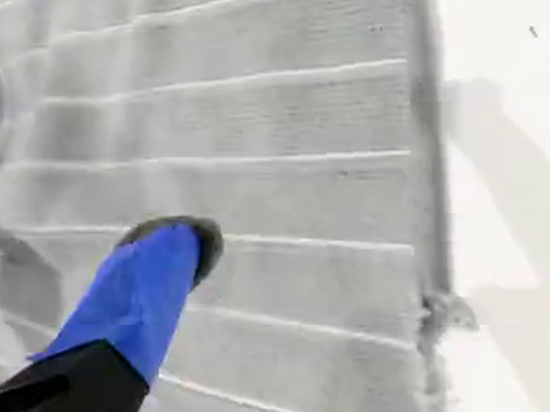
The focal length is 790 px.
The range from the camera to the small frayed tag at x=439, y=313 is 8.4 inches.
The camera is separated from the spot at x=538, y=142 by 7.8 inches.
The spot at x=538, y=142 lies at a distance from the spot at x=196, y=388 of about 5.9 inches.
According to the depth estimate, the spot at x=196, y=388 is 11.1 inches from the camera.
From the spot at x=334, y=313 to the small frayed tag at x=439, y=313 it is 1.4 inches.
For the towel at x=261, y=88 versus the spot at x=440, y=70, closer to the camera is the spot at x=440, y=70.
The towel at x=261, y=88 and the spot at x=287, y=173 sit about 1.2 inches from each other.
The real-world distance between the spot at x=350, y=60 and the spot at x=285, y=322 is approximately 3.3 inches.
